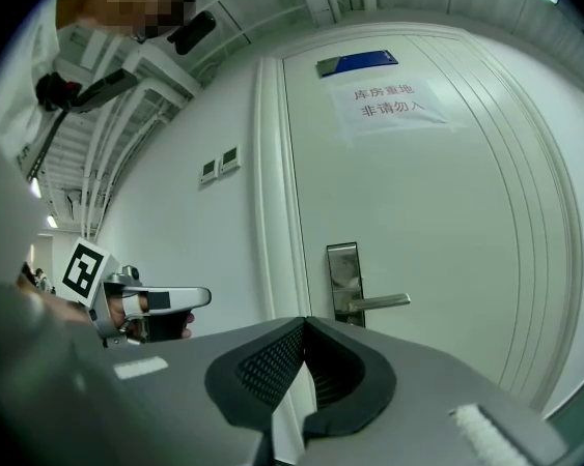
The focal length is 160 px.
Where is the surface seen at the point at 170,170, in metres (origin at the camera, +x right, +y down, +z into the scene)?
(-0.685, -0.357, 0.746)

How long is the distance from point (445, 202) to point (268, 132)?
0.520 m

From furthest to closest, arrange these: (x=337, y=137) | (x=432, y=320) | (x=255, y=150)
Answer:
(x=255, y=150)
(x=337, y=137)
(x=432, y=320)

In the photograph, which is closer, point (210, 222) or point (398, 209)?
point (398, 209)

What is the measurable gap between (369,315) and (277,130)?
57.1 centimetres

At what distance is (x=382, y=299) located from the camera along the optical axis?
0.285 metres

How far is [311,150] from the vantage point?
0.404 meters

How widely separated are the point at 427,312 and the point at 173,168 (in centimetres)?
118.8

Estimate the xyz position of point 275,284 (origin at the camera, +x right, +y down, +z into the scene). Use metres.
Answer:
(-0.043, 0.129, 0.382)

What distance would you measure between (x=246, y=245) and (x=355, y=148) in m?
0.398

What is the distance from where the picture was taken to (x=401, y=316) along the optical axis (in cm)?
27.2

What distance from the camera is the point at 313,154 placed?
40.0 centimetres

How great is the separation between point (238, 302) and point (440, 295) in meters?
0.538

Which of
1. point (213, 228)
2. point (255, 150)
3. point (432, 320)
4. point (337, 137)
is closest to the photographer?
point (432, 320)

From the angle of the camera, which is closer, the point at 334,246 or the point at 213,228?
the point at 334,246

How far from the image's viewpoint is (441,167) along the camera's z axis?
0.859 ft

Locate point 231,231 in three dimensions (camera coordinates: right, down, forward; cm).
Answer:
(-19.0, -0.6, 48.3)

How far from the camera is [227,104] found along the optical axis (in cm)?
60.2

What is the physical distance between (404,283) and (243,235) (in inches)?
17.25

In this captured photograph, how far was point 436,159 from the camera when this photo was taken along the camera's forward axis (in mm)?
268

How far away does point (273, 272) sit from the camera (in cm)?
38.7

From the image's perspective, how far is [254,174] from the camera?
437 millimetres
